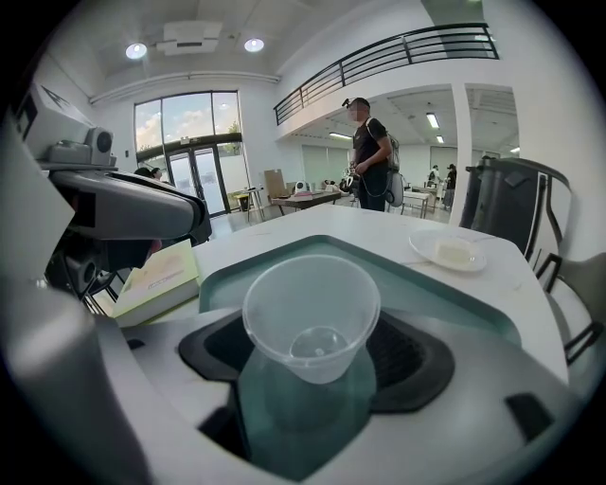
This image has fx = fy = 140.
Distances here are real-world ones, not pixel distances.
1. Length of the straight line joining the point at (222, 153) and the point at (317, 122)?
About 11.0 ft
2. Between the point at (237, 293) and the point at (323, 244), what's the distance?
About 0.6 ft
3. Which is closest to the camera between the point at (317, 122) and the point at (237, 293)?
The point at (237, 293)
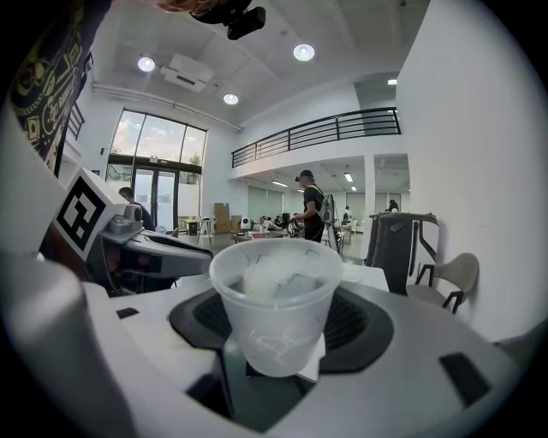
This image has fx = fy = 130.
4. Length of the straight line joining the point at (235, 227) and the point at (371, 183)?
About 18.2 ft
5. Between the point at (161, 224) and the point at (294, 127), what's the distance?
About 19.1 ft
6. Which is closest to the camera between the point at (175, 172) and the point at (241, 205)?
The point at (175, 172)
